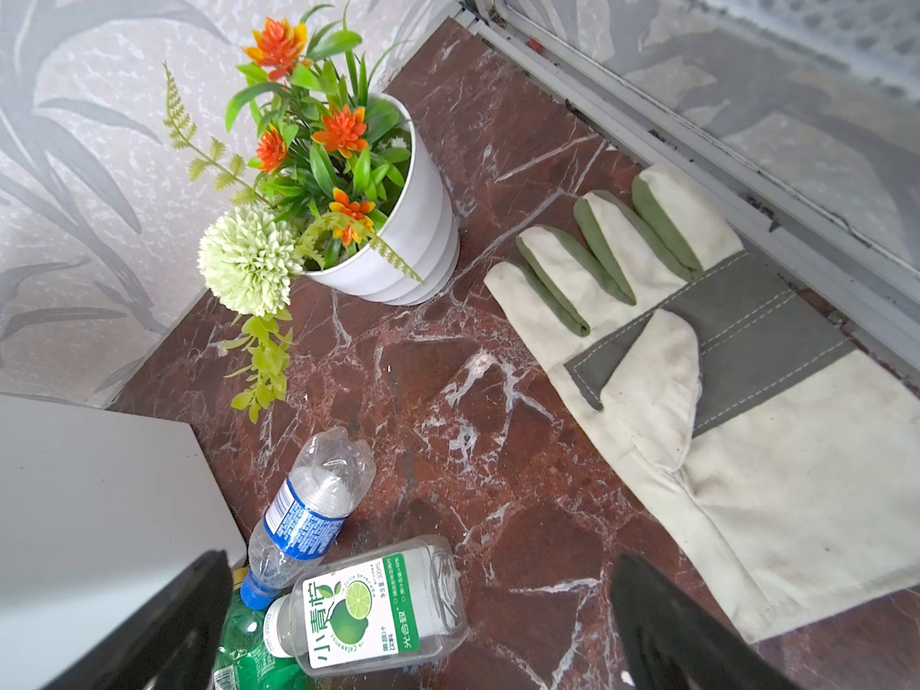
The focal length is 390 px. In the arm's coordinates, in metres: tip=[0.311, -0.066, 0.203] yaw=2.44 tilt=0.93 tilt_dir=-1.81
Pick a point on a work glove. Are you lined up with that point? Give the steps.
Work glove: at (811, 485)
Spot straight below the gripper: (565, 517)
Gap right in the image ≈ 0.123 m
Gap up in the image ≈ 0.017 m
Image right, in the arm's axes = (cos(yaw), sin(yaw)) = (cos(2.44), sin(2.44)) = (-0.764, 0.645)
Image up, in the arm's axes = (-sin(yaw), cos(yaw)) = (-0.645, -0.764)
Move = gap right × image right + gap up × image up = 0.123 × (-0.764, 0.645) + 0.017 × (-0.645, -0.764) = (-0.105, 0.066) m
New position = tip + move = (0.311, -0.066) + (-0.105, 0.066) = (0.206, 0.000) m
Distance to move = √((-0.105)² + 0.066²) = 0.124 m
Lined up (within 0.02 m)? 0.124 ≥ 0.02, so no
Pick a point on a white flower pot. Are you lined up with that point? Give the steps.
White flower pot: at (420, 233)
Spot straight below the gripper: (565, 517)
Gap right in the image ≈ -0.055 m
Gap up in the image ≈ 0.171 m
Image right, in the arm's axes = (cos(yaw), sin(yaw)) = (cos(2.44), sin(2.44)) = (-0.764, 0.645)
Image up, in the arm's axes = (-sin(yaw), cos(yaw)) = (-0.645, -0.764)
Move = gap right × image right + gap up × image up = -0.055 × (-0.764, 0.645) + 0.171 × (-0.645, -0.764) = (-0.068, -0.166) m
New position = tip + move = (0.311, -0.066) + (-0.068, -0.166) = (0.243, -0.232) m
Distance to move = √((-0.068)² + (-0.166)²) = 0.179 m
Lined up (within 0.02 m)? 0.179 ≥ 0.02, so no
